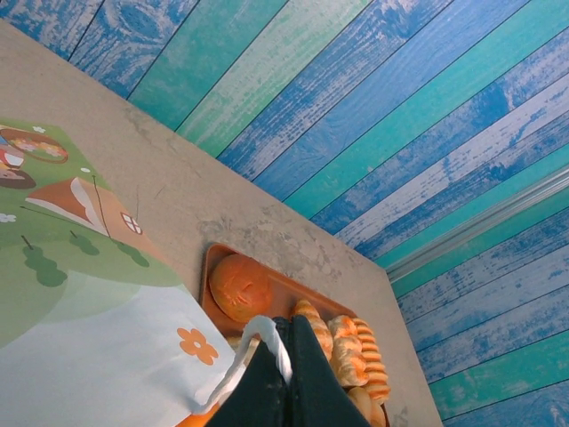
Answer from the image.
1. From this vantage point, how far off is pixel x=300, y=229?
0.762 metres
2. From this vantage point, how far off is pixel x=365, y=92?
0.639 metres
3. From this vantage point, how far off is pixel x=128, y=123?
0.532 metres
